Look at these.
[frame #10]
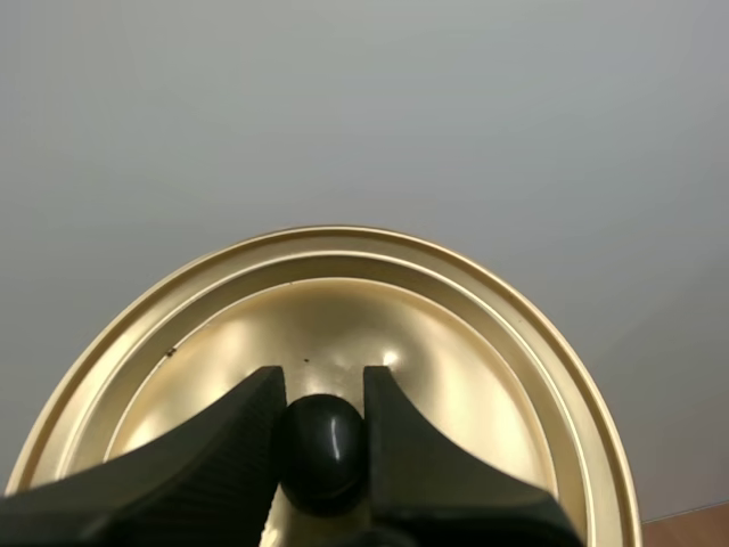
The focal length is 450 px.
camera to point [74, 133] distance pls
0.322 m
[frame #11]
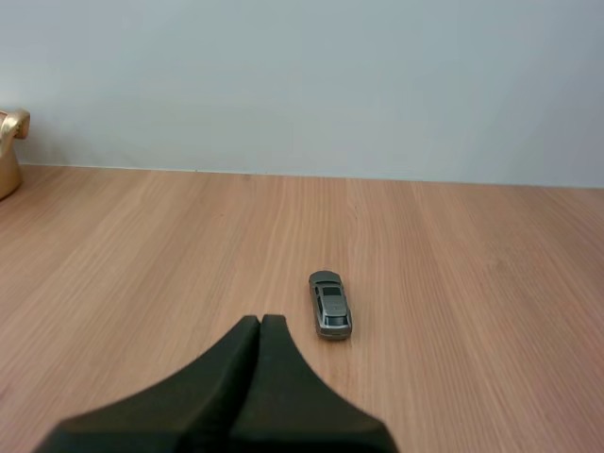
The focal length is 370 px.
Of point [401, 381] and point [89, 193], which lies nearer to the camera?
point [401, 381]
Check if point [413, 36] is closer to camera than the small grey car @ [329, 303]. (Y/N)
N
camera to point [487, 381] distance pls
0.245 m
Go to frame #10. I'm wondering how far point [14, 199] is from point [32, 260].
0.050 m
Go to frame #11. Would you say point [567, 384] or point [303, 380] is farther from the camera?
point [567, 384]
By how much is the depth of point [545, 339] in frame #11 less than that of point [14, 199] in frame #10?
0.060 m
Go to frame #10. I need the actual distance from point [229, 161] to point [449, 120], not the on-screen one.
0.180 m
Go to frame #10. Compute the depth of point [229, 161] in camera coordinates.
0.346 m
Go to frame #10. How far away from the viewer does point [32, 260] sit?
0.354 m
